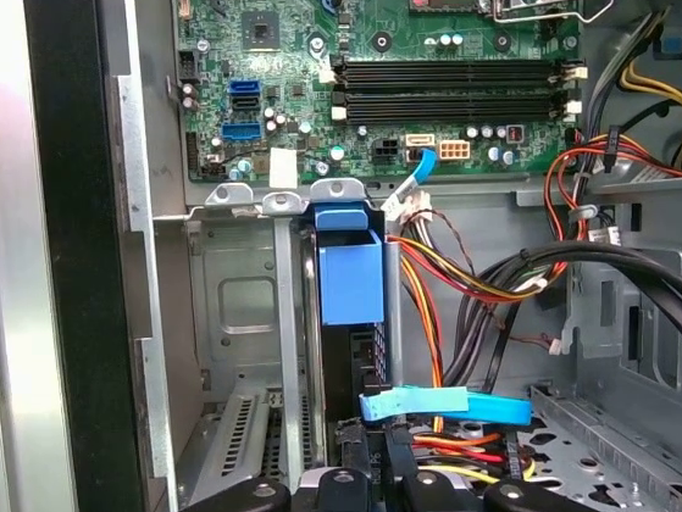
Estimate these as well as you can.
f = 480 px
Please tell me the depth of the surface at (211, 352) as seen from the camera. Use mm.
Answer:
317 mm
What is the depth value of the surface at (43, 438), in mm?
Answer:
140 mm
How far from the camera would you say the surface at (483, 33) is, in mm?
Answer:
303 mm
